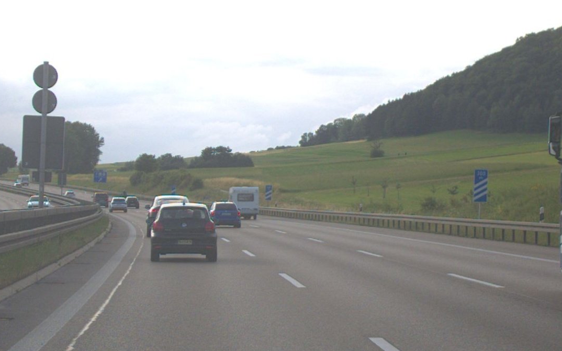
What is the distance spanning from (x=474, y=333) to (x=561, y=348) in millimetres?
2152

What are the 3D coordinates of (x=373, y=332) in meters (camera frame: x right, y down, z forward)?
(1.08, 1.82, 20.99)

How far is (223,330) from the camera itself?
21.2 m

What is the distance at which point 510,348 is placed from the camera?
19044 millimetres

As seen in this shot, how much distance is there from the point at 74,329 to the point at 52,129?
3360 cm

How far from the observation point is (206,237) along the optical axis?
42231 mm

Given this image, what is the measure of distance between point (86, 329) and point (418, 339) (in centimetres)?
407

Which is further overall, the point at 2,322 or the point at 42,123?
the point at 42,123

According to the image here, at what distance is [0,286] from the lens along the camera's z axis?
26.2 metres

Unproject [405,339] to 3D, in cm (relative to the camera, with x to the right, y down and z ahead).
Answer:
(138, 181, 1989)

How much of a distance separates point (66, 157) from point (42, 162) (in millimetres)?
733

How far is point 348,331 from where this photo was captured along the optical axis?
21.1 meters

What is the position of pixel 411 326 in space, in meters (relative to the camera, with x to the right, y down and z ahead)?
(1.62, 1.85, 22.22)

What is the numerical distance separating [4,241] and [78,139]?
25.3m

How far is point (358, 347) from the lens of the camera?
18.9 meters

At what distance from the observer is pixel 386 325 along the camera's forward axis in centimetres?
2222

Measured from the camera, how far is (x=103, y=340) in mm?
19420

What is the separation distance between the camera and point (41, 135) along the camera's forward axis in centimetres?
5412

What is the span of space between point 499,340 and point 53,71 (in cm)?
3573
